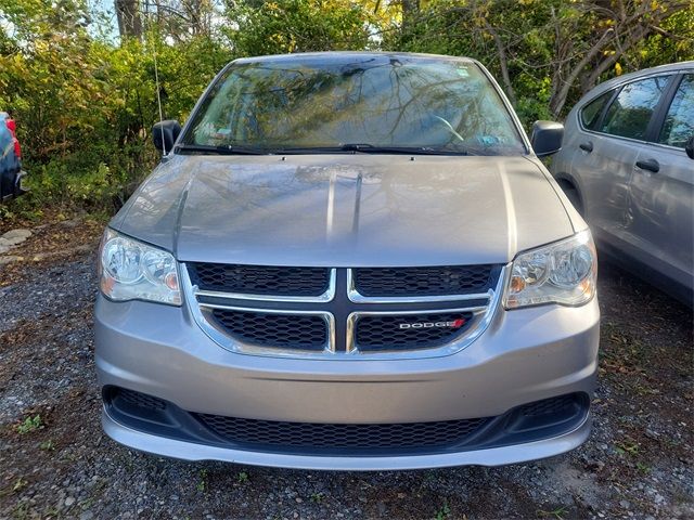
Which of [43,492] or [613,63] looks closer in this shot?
[43,492]

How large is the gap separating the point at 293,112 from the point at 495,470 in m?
2.06

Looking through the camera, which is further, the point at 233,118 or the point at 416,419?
the point at 233,118

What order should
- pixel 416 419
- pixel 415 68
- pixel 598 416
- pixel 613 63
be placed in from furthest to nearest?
pixel 613 63 > pixel 415 68 > pixel 598 416 > pixel 416 419

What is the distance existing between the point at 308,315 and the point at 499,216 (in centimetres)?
82

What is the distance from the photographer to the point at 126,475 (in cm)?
230

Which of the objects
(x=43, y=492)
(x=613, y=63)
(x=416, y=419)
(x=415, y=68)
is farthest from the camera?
(x=613, y=63)

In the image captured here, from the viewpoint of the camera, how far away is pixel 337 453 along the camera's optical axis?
1902 mm

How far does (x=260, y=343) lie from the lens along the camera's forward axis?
1.88m

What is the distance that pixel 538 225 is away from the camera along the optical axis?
2.06m

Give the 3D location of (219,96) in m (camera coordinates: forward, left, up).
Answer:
(3.30, 0.76, 0.97)

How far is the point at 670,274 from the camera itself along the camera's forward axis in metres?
3.28

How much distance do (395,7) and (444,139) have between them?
6.27 m

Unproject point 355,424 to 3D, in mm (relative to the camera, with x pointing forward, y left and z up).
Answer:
(1867, -27, -553)

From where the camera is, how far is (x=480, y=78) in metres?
3.34

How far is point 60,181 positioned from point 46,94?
999mm

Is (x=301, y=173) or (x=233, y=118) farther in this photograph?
(x=233, y=118)

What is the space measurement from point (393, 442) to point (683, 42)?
6.73 metres

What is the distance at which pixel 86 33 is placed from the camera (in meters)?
6.51

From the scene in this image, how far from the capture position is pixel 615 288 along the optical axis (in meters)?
4.23

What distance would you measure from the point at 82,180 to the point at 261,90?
399cm

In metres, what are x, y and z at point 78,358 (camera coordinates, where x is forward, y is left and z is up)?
(3.21, 1.55, -0.57)

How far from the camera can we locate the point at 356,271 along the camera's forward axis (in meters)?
1.86
